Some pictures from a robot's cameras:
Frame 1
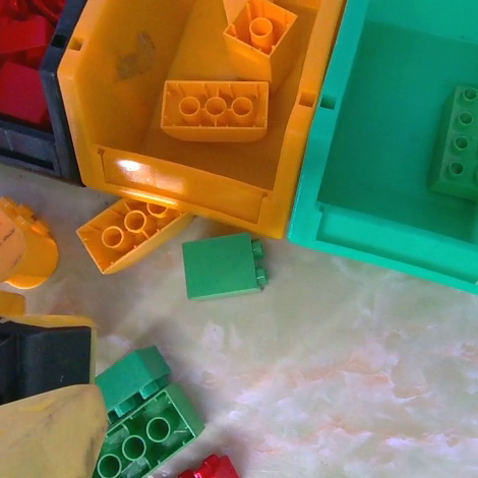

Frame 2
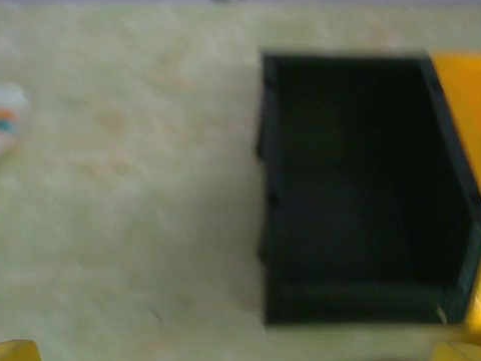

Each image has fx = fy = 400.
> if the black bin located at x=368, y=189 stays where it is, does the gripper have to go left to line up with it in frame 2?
no
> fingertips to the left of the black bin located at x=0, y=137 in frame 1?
no
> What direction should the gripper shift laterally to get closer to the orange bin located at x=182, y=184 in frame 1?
left
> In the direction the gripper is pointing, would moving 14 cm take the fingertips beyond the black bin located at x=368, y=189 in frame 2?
no
